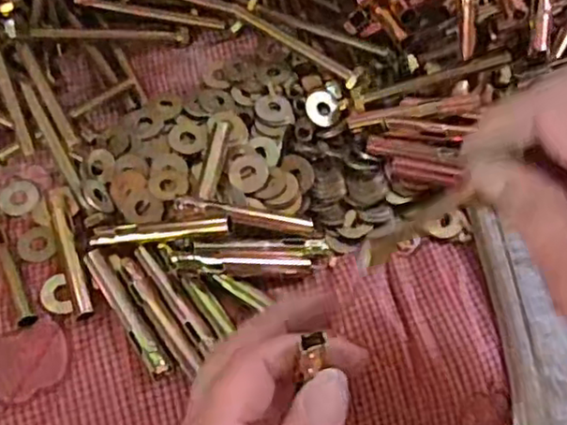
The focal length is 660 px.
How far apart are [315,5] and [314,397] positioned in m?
0.255

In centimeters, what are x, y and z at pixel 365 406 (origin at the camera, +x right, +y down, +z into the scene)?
(3.7, 8.8, 29.9)

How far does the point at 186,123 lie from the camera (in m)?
0.353

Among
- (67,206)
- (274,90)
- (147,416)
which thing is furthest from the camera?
(274,90)

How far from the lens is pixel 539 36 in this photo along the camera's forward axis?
0.324 m

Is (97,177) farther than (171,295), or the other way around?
(97,177)

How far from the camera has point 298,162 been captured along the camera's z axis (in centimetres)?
33.8

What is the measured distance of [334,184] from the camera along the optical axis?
13.24 inches

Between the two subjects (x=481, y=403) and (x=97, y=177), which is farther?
(x=97, y=177)

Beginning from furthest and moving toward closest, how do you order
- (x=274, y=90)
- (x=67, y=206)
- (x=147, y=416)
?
1. (x=274, y=90)
2. (x=67, y=206)
3. (x=147, y=416)

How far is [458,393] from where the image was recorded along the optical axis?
299mm

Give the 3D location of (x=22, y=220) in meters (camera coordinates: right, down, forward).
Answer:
(-0.128, 0.004, 0.329)

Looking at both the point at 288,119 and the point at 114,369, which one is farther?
the point at 288,119

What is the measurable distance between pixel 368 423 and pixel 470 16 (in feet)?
0.684

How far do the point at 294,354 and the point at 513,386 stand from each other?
12.9 centimetres

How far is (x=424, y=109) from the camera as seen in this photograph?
0.336 metres

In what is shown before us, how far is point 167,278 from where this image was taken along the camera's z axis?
30.8cm

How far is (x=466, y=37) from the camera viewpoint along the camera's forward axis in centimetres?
34.3

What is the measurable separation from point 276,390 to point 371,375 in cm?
8.6

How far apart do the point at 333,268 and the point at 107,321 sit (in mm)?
108

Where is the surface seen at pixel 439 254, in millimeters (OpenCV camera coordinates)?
(77, 21, 326)

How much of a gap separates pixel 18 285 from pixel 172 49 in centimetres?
16.0

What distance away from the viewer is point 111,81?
36.5 cm
